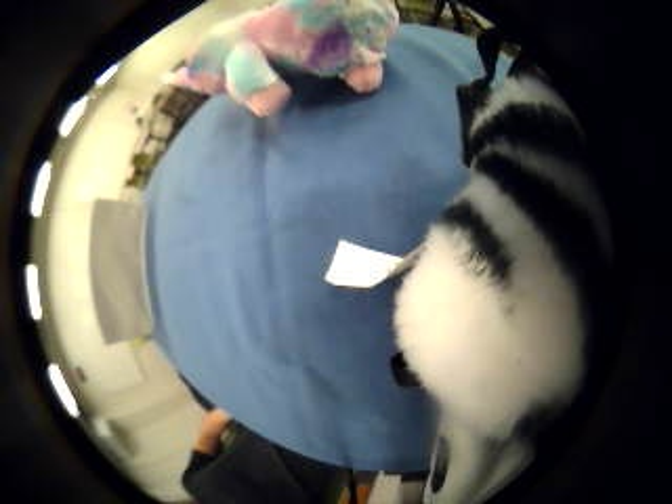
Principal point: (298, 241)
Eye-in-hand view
How far is the spot at pixel (347, 127) from me, looking through this camera? I need it in mm. Leave out the unit. Answer: 100
How far is the spot at pixel (349, 227) from me, looking through this camera? I need it in mm. Leave out the unit. Answer: 98
How far is the spot at pixel (320, 196) from me, looking through this camera? I need it in mm. Leave out the unit. Answer: 106
How far is the spot at pixel (337, 213) from me, looking through this camera? I need it in mm. Leave out the unit. Answer: 101
